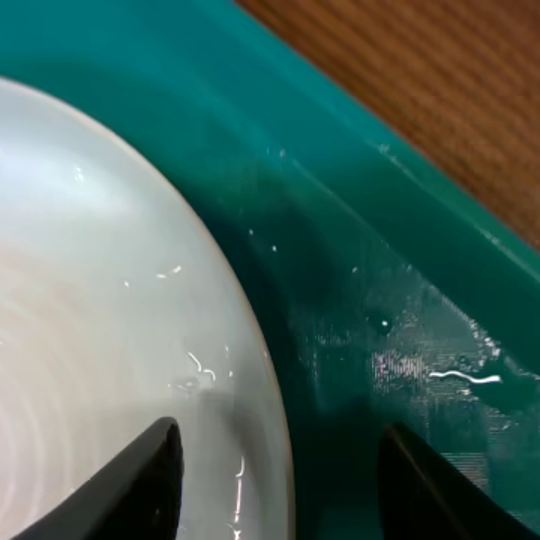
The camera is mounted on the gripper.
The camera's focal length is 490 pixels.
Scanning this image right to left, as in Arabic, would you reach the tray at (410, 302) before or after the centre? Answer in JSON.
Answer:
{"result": "before"}
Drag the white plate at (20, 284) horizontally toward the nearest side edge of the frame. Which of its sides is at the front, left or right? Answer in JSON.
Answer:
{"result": "left"}
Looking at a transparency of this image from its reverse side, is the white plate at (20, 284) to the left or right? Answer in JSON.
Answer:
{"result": "right"}
